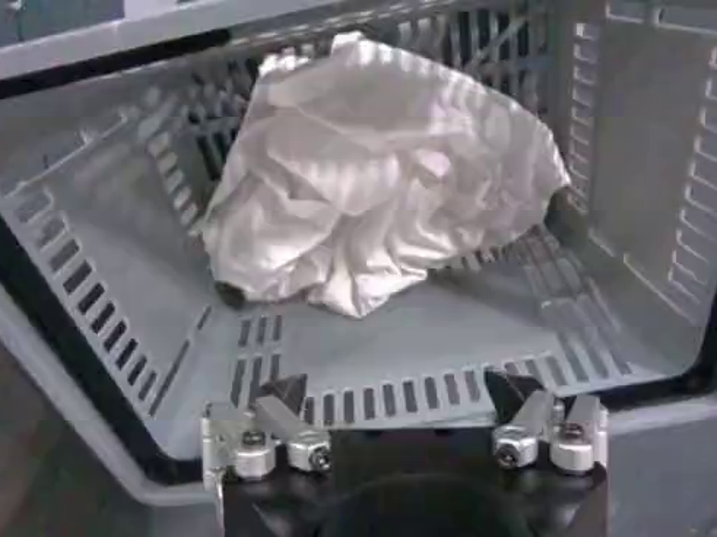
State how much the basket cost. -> I can't tell the basket's price from a photo.
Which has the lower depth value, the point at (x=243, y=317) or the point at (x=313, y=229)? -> point at (x=313, y=229)
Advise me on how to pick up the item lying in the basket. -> Pinch a raised fold and lift.
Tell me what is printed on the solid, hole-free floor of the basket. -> The basket's floor isn't solid; it has rows of slots in it.
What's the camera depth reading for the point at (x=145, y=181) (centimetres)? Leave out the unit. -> 39
